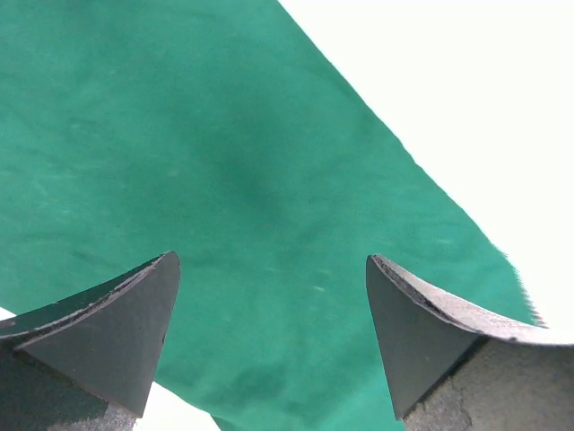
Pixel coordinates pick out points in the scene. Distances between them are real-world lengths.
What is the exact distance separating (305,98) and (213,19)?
3.18 inches

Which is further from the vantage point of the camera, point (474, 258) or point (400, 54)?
point (474, 258)

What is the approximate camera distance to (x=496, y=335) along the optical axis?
0.209 ft

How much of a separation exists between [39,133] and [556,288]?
0.513 m

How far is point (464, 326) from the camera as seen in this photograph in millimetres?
74

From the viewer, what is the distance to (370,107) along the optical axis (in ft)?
0.901

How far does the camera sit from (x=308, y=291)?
320 mm

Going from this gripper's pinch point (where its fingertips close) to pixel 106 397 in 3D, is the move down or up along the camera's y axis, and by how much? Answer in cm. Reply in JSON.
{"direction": "down", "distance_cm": 2.9}

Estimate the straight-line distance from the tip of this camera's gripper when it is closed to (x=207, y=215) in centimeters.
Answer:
13.8

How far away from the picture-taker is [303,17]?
9.52 inches

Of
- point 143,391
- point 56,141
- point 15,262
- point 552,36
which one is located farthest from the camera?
point 552,36

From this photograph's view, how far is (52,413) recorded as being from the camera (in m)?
0.072

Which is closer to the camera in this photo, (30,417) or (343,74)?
(30,417)

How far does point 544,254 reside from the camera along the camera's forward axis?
0.370 m

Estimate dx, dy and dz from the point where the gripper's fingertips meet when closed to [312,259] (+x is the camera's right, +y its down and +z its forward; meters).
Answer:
(0.029, 0.017, 0.160)

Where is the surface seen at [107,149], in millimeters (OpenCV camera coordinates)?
(-124, -49, 243)

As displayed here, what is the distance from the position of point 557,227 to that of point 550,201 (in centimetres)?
3.5

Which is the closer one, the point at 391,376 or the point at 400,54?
the point at 391,376

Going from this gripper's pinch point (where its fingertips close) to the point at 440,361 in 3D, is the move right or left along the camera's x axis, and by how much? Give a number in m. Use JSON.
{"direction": "right", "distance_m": 0.040}

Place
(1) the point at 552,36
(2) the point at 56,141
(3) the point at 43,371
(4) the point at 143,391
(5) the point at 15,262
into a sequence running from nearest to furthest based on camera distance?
1. (3) the point at 43,371
2. (4) the point at 143,391
3. (2) the point at 56,141
4. (5) the point at 15,262
5. (1) the point at 552,36

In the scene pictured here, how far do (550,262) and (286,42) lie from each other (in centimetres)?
35.7

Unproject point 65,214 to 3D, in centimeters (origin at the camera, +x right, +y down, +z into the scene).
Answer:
(-15.8, -0.4, 25.1)

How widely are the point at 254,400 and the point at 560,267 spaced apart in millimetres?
356

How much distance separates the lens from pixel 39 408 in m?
0.069

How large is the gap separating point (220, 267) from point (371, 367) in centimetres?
15.9

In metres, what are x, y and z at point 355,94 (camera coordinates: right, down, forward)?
(0.053, -0.095, 0.267)

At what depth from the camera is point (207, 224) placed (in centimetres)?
27.7
